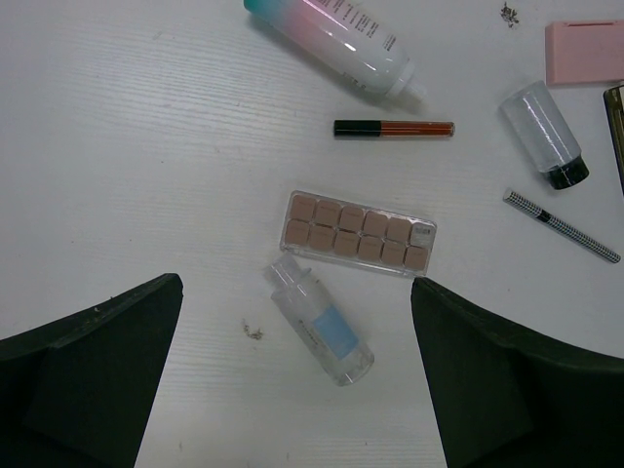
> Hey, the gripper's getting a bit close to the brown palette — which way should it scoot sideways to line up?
Right
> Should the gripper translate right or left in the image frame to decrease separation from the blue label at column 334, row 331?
Right
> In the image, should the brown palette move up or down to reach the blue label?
Down
